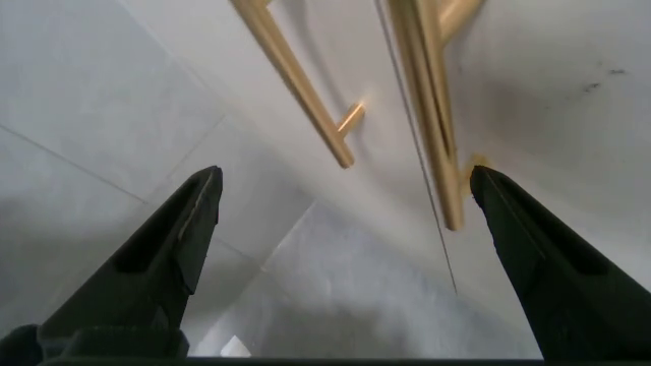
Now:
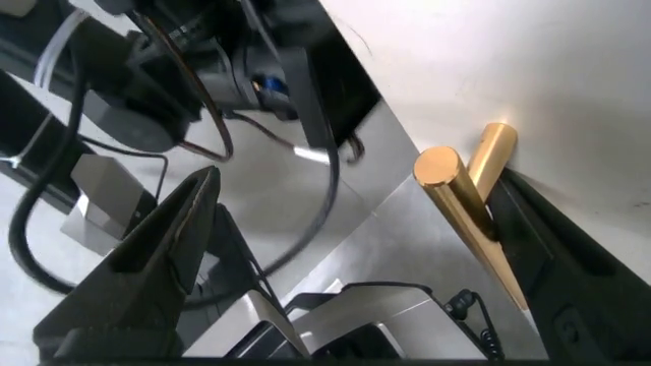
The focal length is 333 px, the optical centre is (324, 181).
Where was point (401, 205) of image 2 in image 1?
[290, 258]
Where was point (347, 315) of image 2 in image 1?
out of view
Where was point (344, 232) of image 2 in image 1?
[232, 297]
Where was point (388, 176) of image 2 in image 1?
[270, 233]
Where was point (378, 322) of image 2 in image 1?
out of view
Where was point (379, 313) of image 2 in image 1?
out of view
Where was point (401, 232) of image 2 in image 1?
[291, 288]
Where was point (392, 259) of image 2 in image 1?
[285, 319]
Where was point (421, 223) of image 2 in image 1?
[310, 276]
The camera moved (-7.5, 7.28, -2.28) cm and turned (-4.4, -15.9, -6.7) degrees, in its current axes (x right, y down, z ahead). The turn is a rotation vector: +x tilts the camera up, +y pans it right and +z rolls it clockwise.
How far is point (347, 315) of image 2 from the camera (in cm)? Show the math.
Match in image 1: out of view, so can't triangulate
Depth by eye ≈ 64.6 cm
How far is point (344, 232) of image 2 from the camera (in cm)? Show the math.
Match in image 1: (232, 297)
Lens distortion: small
With the camera's turn undone = (232, 297) rotated by (4.4, 15.9, 6.7) degrees = (317, 259)
Shift in x = 317 - 344 = -27 px
Pixels from centre = 317 - 324 = -7 px
Depth = (focal length × move right - pixels from centre × move ahead) / shift = (333 × (-7.5) - (-7) × (-2.28)) / (-27) = (-2497.5 - 15.96) / (-27) = -2513.46 / (-27) = 93.1 cm
